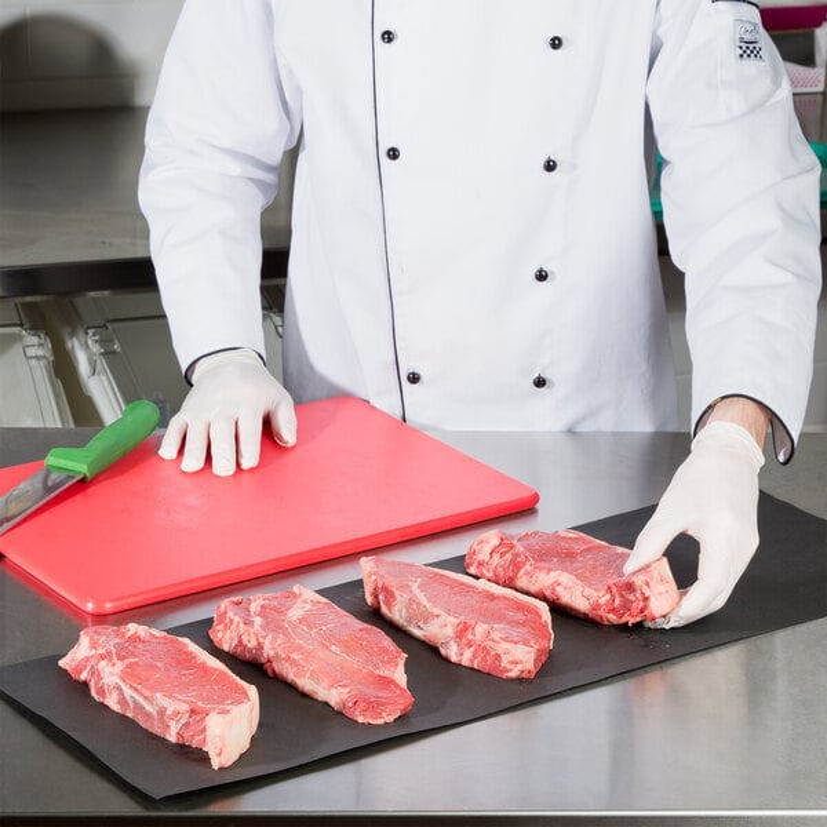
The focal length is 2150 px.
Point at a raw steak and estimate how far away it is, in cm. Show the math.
Location: (576, 575)
Edge pixels: (469, 550), (678, 600)
Size in the image = √((678 − 469)² + (600 − 550)²) = 215 px
True size ≈ 17.6 cm
Depth = focal length × true size / size in the image = 2150 × 17.6 / 215 = 176.0 cm
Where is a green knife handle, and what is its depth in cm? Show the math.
Location: (106, 443)
Edge pixels: (53, 470), (157, 411)
Size in the image = √((157 − 53)² + (470 − 411)²) = 120 px
True size ≈ 11.2 cm
Depth = focal length × true size / size in the image = 2150 × 11.2 / 120 = 200.7 cm
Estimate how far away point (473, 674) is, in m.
1.670
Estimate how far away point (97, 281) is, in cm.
264.8
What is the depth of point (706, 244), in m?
2.102
